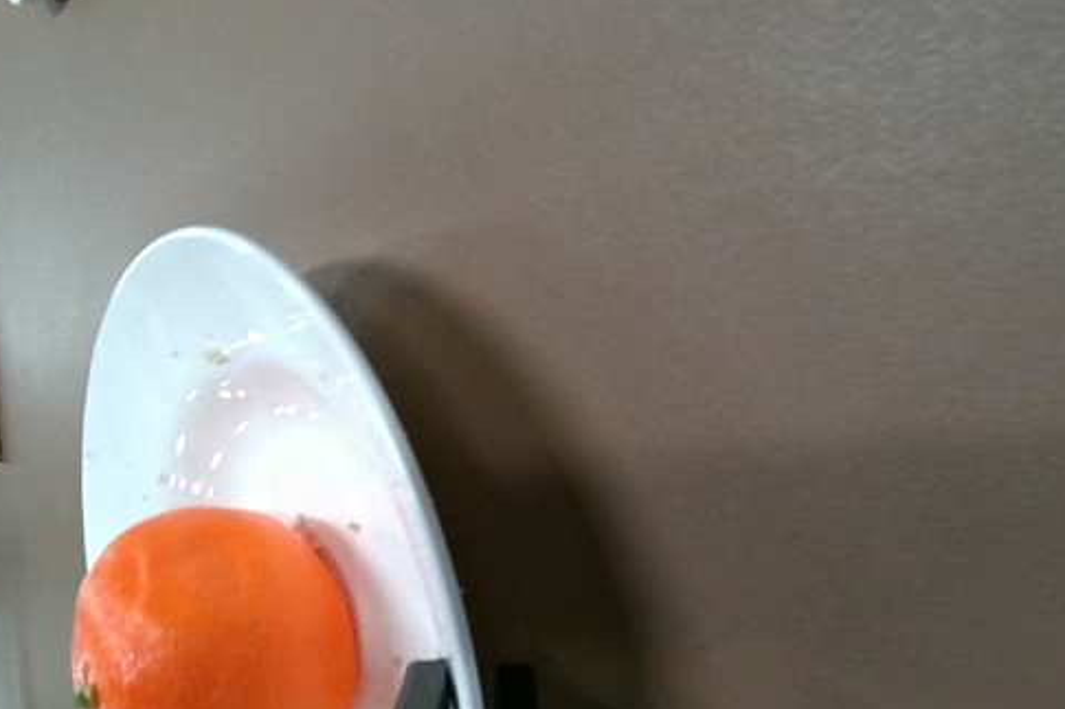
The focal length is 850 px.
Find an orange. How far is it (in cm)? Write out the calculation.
Pixel: (214, 644)
Endpoints: (74, 660), (357, 642)
Span in pixels = √((357 - 74)² + (660 - 642)²) = 284 px
Actual span ≈ 6.1 cm
Distance = focal length · actual span / span in pixels = 850 · 6.1 / 284 = 18.3 cm
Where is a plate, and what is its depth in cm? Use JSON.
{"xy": [233, 394], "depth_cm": 23.4}
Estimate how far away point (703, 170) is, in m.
0.130
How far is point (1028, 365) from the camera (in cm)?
9.9
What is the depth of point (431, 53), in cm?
17.7
